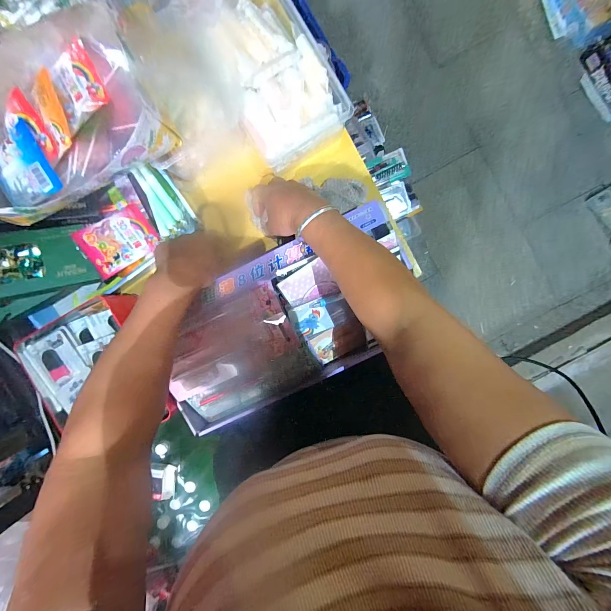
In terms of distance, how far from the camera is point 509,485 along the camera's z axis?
179mm

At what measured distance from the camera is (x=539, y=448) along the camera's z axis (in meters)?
0.177

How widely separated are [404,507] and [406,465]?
0.105 ft

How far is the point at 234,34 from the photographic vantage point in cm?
39.5

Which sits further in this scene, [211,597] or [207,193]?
[207,193]

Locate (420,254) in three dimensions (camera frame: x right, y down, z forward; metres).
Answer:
(0.389, -0.172, 0.997)

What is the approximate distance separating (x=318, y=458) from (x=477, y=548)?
12.7 cm

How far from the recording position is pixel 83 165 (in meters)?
0.351

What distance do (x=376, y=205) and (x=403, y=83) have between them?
0.816m

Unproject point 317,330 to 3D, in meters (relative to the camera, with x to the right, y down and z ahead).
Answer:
(0.017, 0.036, 0.420)

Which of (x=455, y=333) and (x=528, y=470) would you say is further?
(x=455, y=333)

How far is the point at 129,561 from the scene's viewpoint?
221 millimetres

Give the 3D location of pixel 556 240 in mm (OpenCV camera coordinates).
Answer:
(833, -216, 975)

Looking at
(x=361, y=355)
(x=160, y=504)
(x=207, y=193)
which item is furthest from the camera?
(x=160, y=504)

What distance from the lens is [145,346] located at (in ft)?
0.957

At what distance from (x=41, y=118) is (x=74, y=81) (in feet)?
0.183

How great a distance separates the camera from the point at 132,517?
0.237m

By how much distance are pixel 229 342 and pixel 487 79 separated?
45.03 inches

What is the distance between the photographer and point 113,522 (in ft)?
0.727

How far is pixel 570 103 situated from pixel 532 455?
1269mm

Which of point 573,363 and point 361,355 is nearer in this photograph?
point 361,355

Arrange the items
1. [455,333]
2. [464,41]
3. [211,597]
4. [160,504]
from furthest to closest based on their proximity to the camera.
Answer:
[464,41] > [160,504] > [455,333] > [211,597]

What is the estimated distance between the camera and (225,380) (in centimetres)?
42.3
